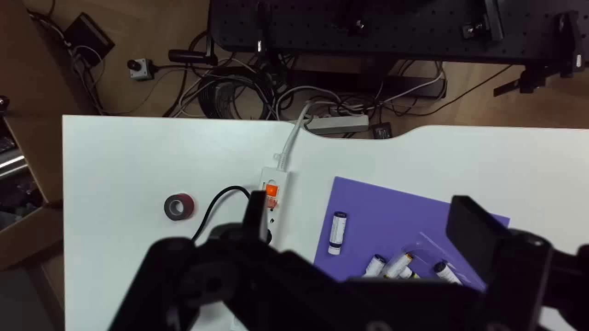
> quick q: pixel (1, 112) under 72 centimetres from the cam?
No.
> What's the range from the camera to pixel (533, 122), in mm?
1295 millimetres.
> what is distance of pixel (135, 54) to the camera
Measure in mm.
1414 millimetres.
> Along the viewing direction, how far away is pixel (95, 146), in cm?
68.6 centimetres.
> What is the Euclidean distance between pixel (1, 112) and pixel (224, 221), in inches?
34.7 inches.
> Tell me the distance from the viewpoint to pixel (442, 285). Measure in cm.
9.6 centimetres.
